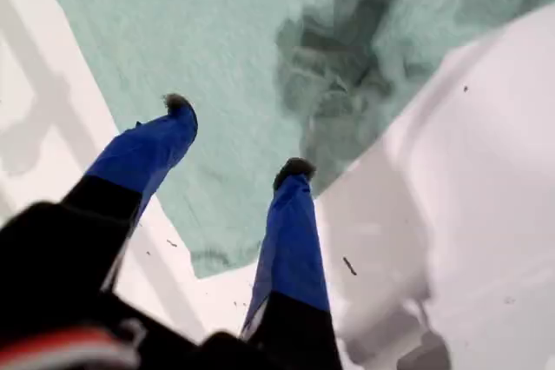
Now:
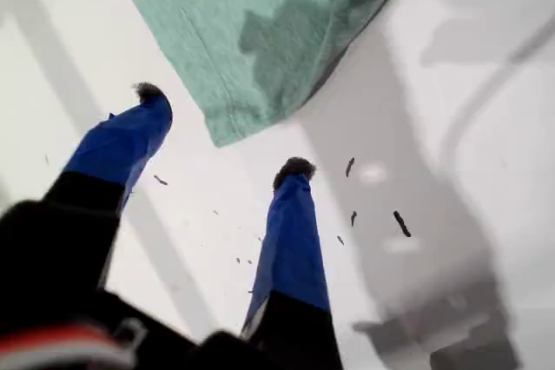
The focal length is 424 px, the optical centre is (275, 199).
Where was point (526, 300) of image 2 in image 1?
[454, 309]
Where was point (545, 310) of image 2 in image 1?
[468, 317]
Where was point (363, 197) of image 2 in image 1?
[335, 238]
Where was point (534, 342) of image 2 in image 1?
[465, 343]
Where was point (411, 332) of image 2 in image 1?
[377, 343]
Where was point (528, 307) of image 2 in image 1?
[457, 315]
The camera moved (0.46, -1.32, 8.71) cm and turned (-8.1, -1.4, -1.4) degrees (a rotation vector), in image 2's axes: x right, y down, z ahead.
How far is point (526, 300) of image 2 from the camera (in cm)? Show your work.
Match in image 1: (454, 309)
Lens distortion: small
Corrected for the turn = (454, 309) rotated by (8.1, 1.4, 1.4) degrees = (459, 252)
Parallax in x = 459 − 526 = -67 px
Pixels from centre = 459 − 275 = 184 px
Depth = (focal length × move right − pixels from centre × move ahead) / parallax = (424 × 0.46 − 184 × 8.71) / (-67) = (195.04 − 1602.64) / (-67) = -1407.6 / (-67) = 21.0 cm
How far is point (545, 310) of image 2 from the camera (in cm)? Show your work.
Match in image 1: (468, 317)
Lens distortion: small
Corrected for the turn = (468, 317) rotated by (8.1, 1.4, 1.4) degrees = (473, 260)
Parallax in x = 473 − 545 = -72 px
Pixels from centre = 473 − 275 = 198 px
Depth = (focal length × move right − pixels from centre × move ahead) / parallax = (424 × 0.46 − 198 × 8.71) / (-72) = (195.04 − 1724.58) / (-72) = -1529.54 / (-72) = 21.2 cm
